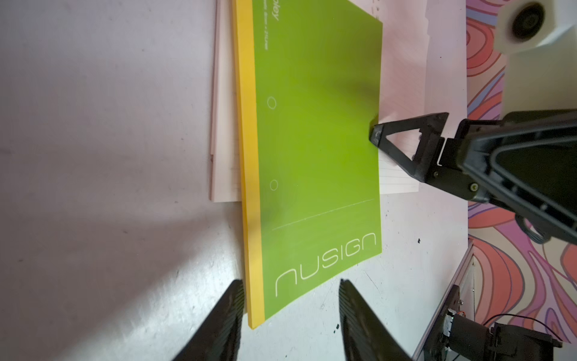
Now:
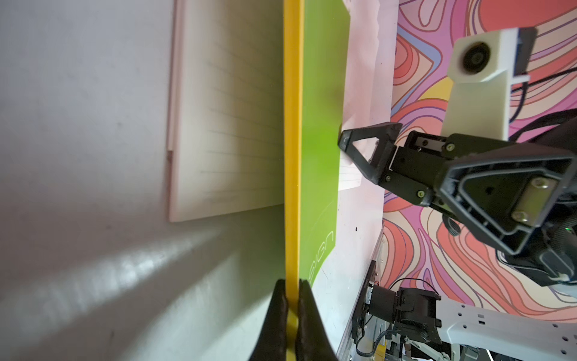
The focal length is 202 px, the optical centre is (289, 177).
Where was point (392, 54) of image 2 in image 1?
[461, 43]
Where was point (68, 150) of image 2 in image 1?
[155, 153]
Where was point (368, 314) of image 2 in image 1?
[448, 349]
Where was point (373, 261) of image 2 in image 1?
[456, 286]
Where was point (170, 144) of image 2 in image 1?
[212, 150]
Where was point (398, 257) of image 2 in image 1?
[499, 288]
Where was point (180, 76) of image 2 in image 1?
[216, 104]
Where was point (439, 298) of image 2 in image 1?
[559, 344]
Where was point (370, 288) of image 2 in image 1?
[449, 317]
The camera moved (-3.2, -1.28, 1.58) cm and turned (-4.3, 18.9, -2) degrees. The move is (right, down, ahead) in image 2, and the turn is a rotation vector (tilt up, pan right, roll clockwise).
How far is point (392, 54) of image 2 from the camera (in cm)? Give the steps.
Match in image 1: (461, 43)
Lens distortion: small, but non-square pixels can throw off triangulation
Depth by eye ≈ 51.0 cm
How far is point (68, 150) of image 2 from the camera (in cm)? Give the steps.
Match in image 1: (155, 153)
Lens distortion: small
With the camera's turn undone = (155, 153) rotated by (4.3, -18.9, 2) degrees = (24, 117)
Parallax in x = 24 − 68 = -44 px
Pixels from centre = 24 − 289 = -265 px
Depth = (focal length × move right − pixels from centre × move ahead) ÷ parallax = (202 × (-3.2) − (-265) × 1.58) ÷ (-44) = (-646.4 − (-418.7)) ÷ (-44) = -227.7 ÷ (-44) = 5.2 cm
